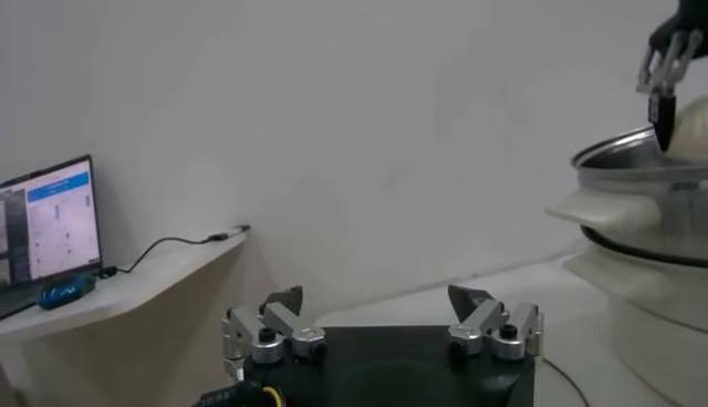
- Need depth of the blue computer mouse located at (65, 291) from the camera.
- About 50.2 cm.
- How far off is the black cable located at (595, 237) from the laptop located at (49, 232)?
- About 95.3 cm.
